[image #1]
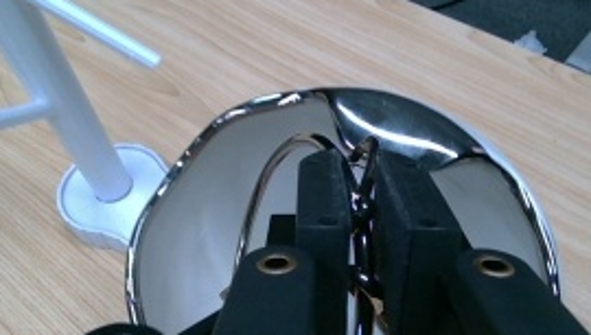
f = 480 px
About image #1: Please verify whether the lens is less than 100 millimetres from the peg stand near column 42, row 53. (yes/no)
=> No
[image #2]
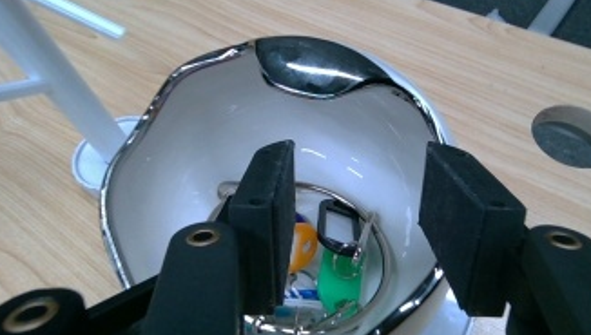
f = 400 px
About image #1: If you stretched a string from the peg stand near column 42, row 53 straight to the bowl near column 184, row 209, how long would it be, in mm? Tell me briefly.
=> Straight line: 81 millimetres.
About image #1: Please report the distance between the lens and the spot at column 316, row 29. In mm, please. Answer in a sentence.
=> That's 351 millimetres.
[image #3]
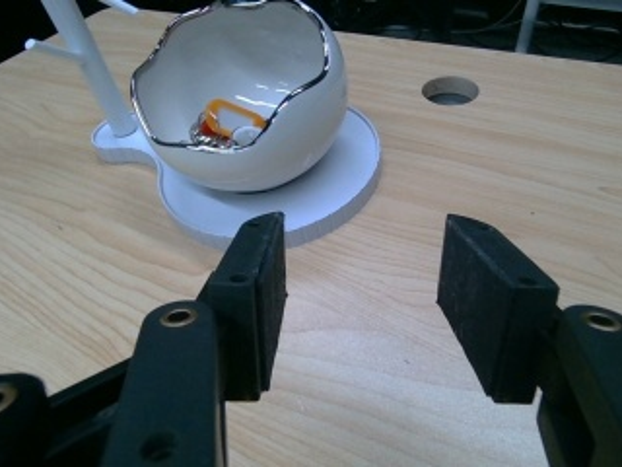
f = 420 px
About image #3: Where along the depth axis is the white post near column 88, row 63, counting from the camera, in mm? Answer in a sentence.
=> The white post near column 88, row 63 sits about 324 millimetres away.
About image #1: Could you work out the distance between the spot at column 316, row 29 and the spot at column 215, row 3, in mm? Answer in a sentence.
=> It's about 86 millimetres.
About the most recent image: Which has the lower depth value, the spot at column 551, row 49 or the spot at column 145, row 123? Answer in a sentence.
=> The spot at column 145, row 123 sits closer.
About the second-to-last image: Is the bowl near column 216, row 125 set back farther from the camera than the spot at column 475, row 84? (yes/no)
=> No
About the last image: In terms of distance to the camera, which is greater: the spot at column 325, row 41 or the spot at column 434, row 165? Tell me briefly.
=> The spot at column 434, row 165, I'd say.
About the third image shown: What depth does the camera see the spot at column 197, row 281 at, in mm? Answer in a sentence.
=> That's 269 millimetres.
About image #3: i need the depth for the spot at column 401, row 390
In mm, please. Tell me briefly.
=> Depth: 205 millimetres.
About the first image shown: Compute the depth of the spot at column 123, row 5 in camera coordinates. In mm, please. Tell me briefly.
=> About 383 millimetres from the camera.
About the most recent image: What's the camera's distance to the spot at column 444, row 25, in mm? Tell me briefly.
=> Maybe 1508 millimetres.
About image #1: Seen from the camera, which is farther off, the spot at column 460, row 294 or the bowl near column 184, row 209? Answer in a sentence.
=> My answer is the bowl near column 184, row 209.
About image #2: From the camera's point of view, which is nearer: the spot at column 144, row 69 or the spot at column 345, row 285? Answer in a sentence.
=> It's the spot at column 345, row 285.
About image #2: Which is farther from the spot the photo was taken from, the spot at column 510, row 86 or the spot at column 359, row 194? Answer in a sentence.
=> The spot at column 510, row 86 lies farther out.
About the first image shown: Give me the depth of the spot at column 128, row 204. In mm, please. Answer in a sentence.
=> The camera is 254 millimetres from the spot at column 128, row 204.
